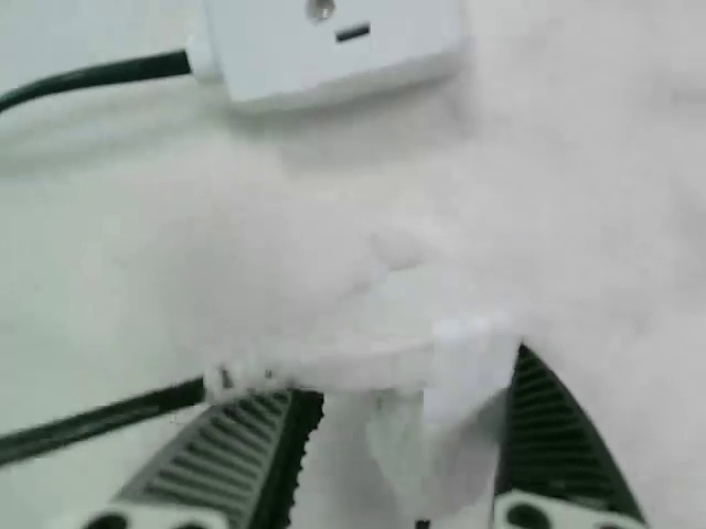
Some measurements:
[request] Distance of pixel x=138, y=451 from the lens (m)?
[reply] Estimated at 0.21 m.
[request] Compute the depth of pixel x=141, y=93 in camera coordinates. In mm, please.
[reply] I'd say 162 mm.
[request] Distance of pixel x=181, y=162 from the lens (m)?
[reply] 0.16 m from the camera.
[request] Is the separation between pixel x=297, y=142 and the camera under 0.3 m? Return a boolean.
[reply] true
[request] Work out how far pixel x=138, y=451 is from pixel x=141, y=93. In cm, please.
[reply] I get 14 cm.
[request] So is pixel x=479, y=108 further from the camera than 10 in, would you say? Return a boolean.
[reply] false
